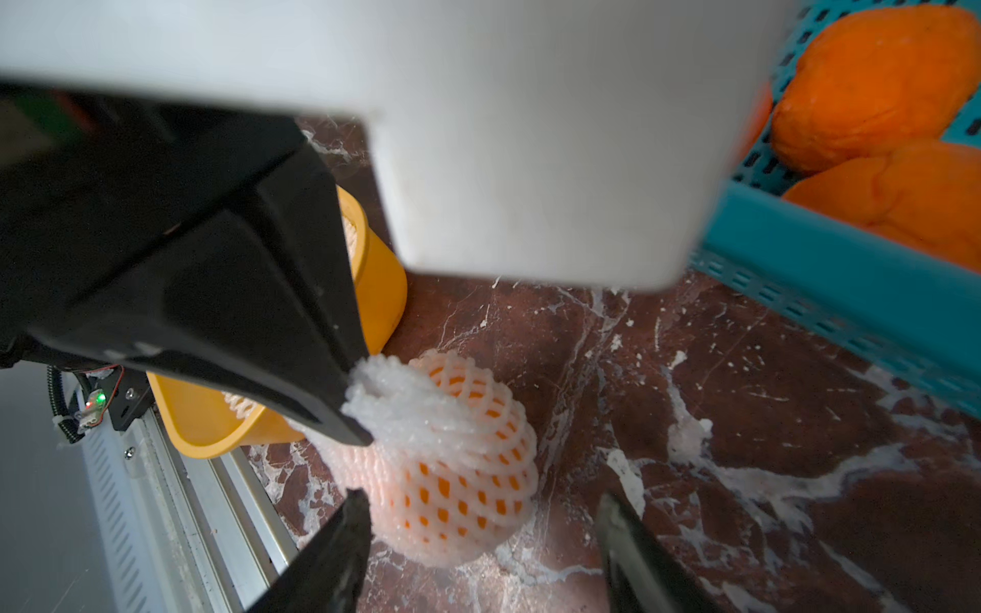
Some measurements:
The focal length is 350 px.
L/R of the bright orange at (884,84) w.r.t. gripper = right
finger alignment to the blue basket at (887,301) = 7.7 centimetres to the right / 6.0 centimetres up
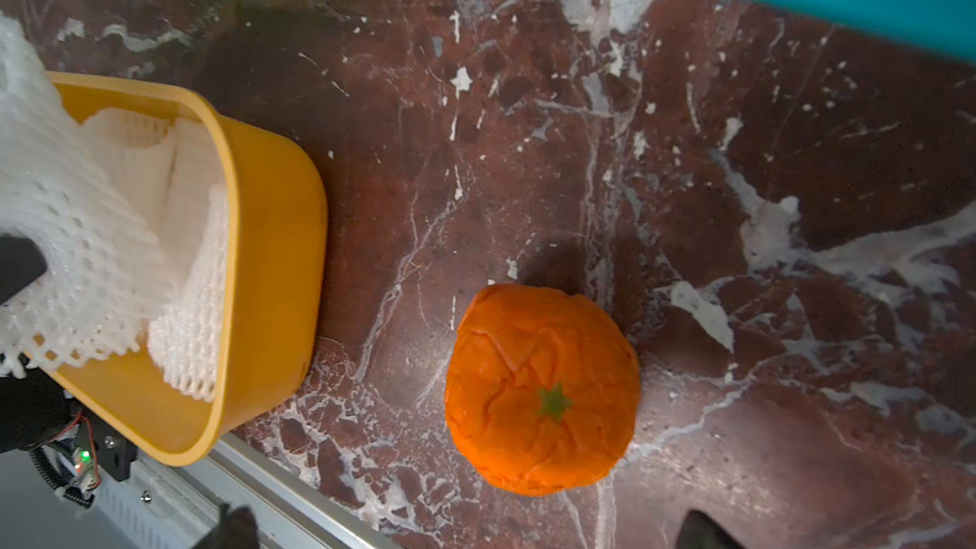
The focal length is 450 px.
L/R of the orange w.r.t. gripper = right
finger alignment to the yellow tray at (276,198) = 8.4 centimetres to the left / 2.7 centimetres up
